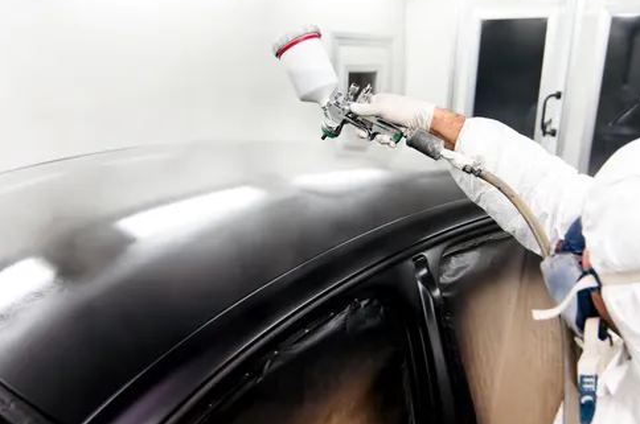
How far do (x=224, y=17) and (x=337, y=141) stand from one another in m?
0.74

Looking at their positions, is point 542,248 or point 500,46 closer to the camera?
point 542,248

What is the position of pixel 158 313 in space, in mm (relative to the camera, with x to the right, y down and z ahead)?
(-251, 157, 788)

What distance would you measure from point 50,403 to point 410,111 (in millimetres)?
895

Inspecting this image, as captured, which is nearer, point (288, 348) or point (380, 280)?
point (288, 348)

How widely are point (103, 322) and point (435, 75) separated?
6.41 feet

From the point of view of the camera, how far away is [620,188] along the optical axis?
2.27 ft

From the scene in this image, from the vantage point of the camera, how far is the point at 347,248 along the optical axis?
3.23 ft

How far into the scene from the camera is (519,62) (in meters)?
2.29

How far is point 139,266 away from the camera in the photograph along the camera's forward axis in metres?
0.89

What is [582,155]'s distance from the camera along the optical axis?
2212 mm

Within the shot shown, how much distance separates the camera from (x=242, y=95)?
1588 mm

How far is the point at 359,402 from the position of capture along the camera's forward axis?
94cm

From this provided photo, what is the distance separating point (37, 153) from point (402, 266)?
895 millimetres

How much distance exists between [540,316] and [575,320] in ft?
0.21

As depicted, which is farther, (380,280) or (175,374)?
(380,280)

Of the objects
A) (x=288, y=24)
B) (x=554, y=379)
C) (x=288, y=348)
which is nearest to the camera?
(x=288, y=348)

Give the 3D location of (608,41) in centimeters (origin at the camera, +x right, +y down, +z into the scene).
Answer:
(117, -69, 203)

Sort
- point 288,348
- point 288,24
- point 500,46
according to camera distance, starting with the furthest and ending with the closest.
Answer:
1. point 500,46
2. point 288,24
3. point 288,348

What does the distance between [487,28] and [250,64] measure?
1262 mm

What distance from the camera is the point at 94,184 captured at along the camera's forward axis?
1153mm

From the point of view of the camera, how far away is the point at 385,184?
1392 mm

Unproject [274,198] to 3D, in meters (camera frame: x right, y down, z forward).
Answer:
(-0.11, -0.03, 1.20)
